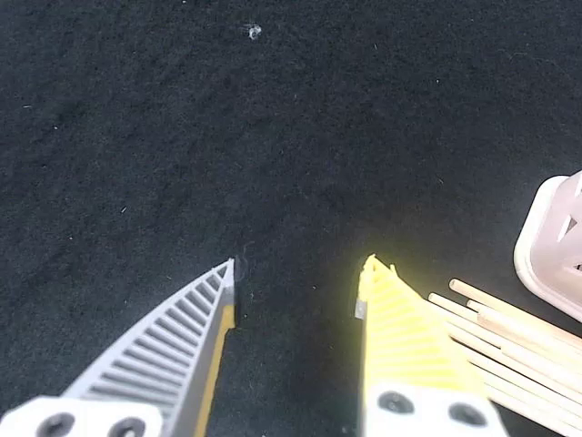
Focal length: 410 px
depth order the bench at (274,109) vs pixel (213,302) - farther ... the bench at (274,109)
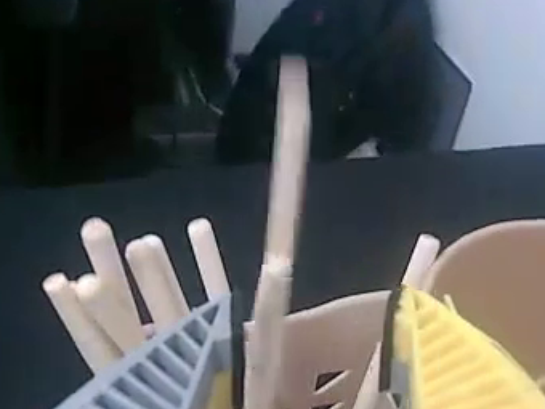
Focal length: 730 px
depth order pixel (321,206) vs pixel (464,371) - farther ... pixel (321,206)
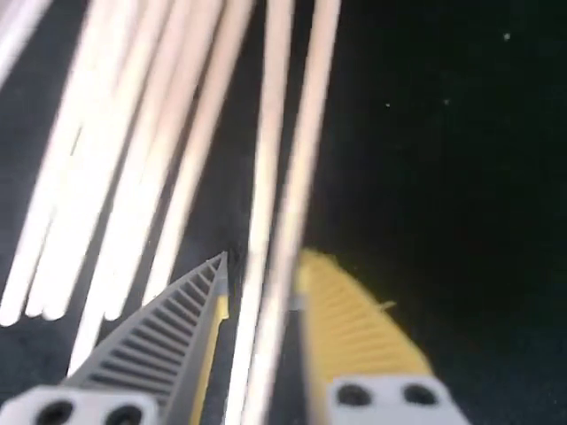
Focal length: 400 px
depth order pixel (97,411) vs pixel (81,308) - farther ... pixel (81,308)
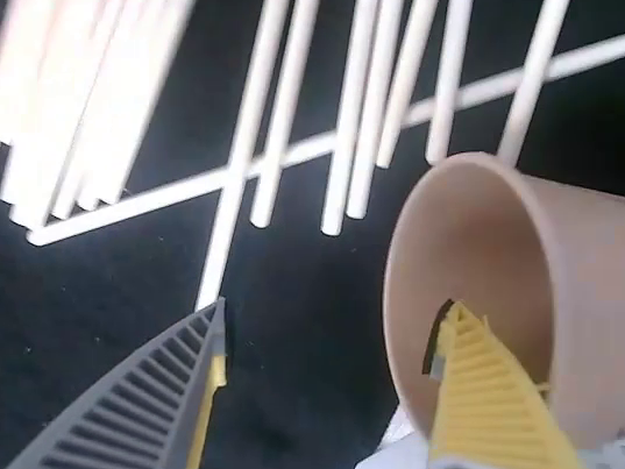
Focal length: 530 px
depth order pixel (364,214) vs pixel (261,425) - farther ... pixel (261,425)
